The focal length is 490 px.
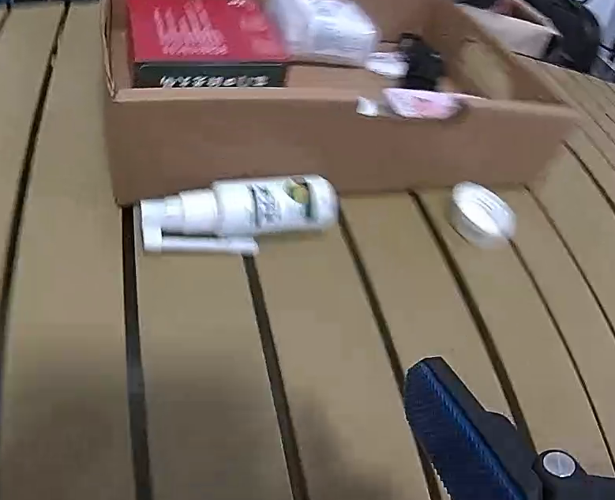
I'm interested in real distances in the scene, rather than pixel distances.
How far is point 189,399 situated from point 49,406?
0.186ft

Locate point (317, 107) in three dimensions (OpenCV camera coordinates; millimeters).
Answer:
(6, -66, 220)

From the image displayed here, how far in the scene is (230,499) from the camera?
0.540 ft

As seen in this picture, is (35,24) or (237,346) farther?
(35,24)

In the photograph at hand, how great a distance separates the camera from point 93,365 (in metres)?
0.18

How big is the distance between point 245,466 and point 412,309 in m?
0.12

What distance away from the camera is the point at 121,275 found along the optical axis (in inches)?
8.39

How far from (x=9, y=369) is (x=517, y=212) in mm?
322

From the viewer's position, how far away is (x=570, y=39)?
0.63 metres

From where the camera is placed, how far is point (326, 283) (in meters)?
0.24

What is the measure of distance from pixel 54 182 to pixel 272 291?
13.2cm

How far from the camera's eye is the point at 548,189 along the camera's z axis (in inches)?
14.24

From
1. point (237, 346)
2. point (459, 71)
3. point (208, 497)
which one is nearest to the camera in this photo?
point (208, 497)

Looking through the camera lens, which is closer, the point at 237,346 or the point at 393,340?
the point at 237,346

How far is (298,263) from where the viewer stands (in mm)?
246

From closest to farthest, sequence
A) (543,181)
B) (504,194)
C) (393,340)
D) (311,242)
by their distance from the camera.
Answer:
1. (393,340)
2. (311,242)
3. (504,194)
4. (543,181)

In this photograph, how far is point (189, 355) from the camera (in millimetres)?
197

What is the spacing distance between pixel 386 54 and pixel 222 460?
1.207ft

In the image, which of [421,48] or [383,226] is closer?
[383,226]

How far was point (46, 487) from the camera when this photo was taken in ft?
0.47

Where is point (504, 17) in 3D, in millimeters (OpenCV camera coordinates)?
(293, -311, 590)

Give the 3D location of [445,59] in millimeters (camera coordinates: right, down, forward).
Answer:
(141, -178, 434)

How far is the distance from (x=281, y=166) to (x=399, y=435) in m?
0.14
